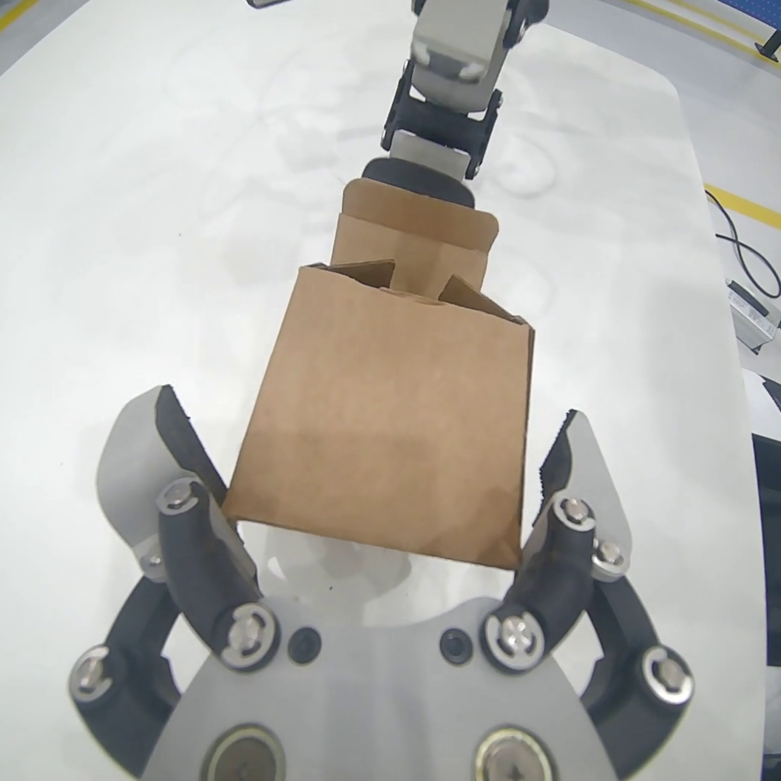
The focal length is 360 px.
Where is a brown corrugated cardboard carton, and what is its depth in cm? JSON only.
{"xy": [385, 432], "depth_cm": 10.6}
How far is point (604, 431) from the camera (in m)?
0.21
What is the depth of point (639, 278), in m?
0.25
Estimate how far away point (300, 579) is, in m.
0.16
